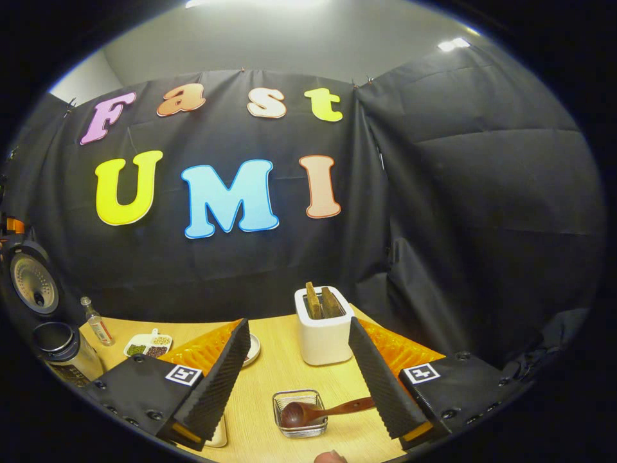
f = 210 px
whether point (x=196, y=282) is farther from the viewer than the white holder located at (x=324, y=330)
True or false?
true
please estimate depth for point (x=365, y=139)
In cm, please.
91.8 centimeters
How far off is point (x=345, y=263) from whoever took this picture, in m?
0.887 meters
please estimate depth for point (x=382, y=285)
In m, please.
0.883 meters
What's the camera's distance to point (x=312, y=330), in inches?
14.8 inches
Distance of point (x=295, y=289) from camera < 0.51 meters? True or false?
false
